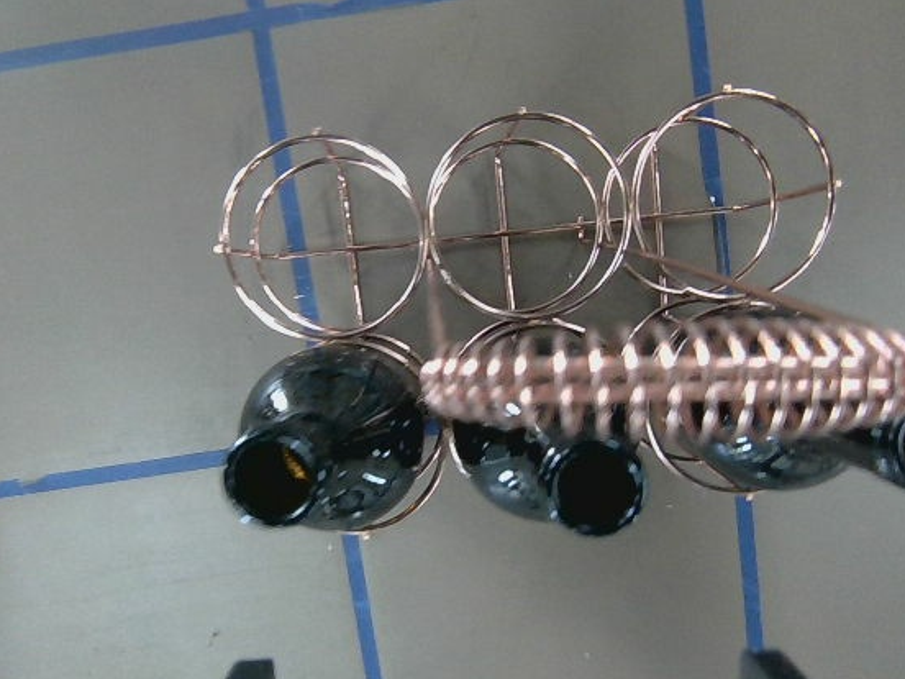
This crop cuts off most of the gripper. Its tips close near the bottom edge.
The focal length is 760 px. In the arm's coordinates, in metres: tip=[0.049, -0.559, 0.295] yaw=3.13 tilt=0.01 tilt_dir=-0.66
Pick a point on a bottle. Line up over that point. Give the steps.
Bottle: pixel (323, 456)
Going straight down, the gripper lands at: (471, 445)
Gap right in the picture ≈ -0.042 m
Gap up in the picture ≈ 0.041 m
Picture right, in the arm's axes = (cos(yaw), sin(yaw)) = (cos(3.13), sin(3.13)) = (-1.000, 0.012)
Picture up, in the arm's axes = (-sin(yaw), cos(yaw)) = (-0.012, -1.000)
Move = gap right * picture right + gap up * picture up = -0.042 * (-1.000, 0.012) + 0.041 * (-0.012, -1.000) = (0.042, -0.042) m
New position = tip + move = (0.049, -0.559) + (0.042, -0.042) = (0.091, -0.601) m
Distance to move = sqrt(0.042^2 + (-0.042)^2) = 0.059 m
Lined up before moving (within 0.02 m)? 0.059 >= 0.02, so no
